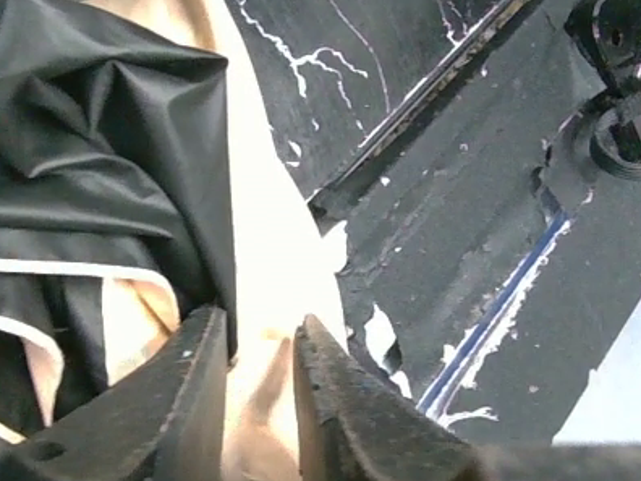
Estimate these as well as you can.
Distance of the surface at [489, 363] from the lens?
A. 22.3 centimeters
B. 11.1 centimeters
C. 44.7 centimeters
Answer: A
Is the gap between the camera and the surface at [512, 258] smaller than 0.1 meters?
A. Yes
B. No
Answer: B
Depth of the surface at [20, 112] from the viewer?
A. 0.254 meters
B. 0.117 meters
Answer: B
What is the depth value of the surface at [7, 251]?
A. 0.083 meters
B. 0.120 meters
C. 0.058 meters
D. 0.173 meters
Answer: B
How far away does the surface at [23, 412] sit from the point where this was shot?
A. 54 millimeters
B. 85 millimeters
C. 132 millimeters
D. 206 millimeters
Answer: C
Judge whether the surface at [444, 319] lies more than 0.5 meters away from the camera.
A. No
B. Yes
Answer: A
